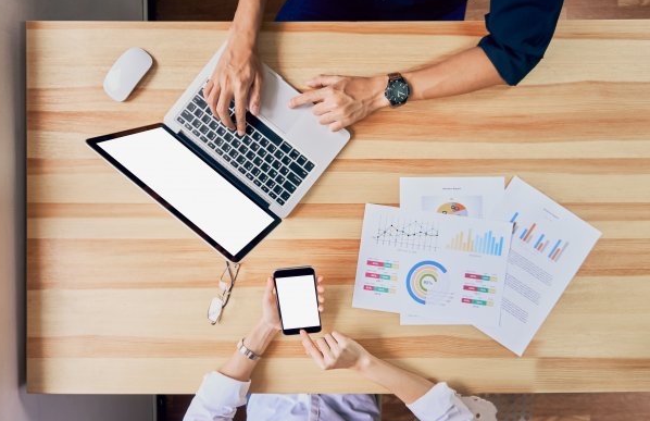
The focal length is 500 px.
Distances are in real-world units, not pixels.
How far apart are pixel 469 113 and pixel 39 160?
0.84 m

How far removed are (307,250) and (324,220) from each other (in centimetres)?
7

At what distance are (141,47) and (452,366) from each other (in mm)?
874

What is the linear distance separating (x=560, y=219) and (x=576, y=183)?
0.08m

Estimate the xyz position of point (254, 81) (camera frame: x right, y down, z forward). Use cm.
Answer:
(-13, -24, 95)

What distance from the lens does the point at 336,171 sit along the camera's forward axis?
986mm

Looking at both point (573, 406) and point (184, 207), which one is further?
point (573, 406)

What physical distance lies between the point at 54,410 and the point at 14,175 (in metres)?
0.52

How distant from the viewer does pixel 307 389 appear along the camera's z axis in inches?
39.3

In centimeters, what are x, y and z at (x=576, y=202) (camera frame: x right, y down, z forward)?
(50, -2, 99)

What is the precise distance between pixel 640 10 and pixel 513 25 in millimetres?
1144

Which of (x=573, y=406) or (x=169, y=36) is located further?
(x=573, y=406)

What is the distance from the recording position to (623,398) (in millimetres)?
1692

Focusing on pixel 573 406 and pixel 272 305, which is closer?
pixel 272 305

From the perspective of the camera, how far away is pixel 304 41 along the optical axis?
0.98m

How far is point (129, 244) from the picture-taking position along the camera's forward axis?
0.99 m

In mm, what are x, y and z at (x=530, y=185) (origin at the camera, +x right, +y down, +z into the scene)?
(407, -49, 989)

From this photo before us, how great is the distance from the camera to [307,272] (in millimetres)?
937

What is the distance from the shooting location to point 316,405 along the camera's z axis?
3.83ft

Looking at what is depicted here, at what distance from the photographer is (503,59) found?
91 cm

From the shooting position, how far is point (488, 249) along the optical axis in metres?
0.99
